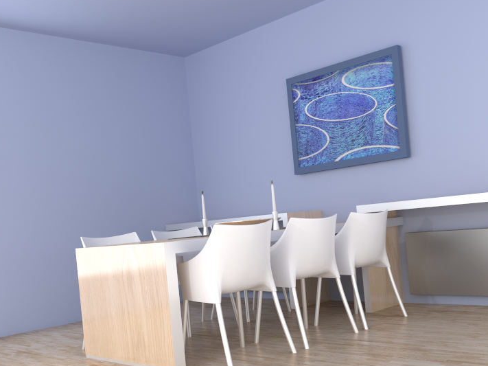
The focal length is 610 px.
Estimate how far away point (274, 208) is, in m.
4.077
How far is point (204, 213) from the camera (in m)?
4.590
